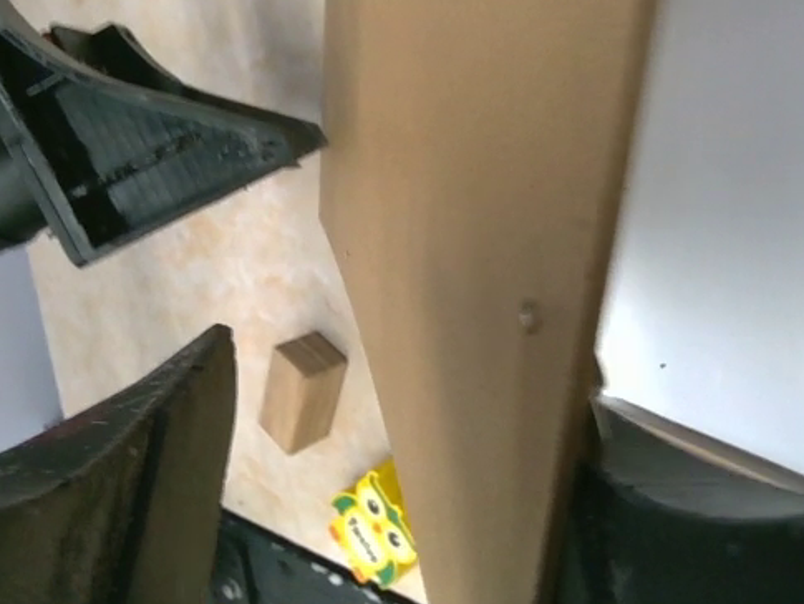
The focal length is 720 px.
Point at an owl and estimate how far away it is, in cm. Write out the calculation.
Position in the image: (368, 528)
Edges: (345, 493), (397, 576)
Span in pixels = √((397 - 345)² + (576 - 493)²) = 98 px
Actual span ≈ 4.9 cm
Distance from the camera = focal length × actual span / span in pixels = 720 × 4.9 / 98 = 36.0 cm
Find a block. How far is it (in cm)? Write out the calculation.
Position in the image: (300, 387)
Edges: (290, 454), (314, 333)
Span in pixels = √((314 - 290)² + (454 - 333)²) = 123 px
Actual span ≈ 6.8 cm
Distance from the camera = focal length × actual span / span in pixels = 720 × 6.8 / 123 = 39.8 cm
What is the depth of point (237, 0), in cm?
39.2
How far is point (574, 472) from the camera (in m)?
0.075
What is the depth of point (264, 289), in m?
0.438
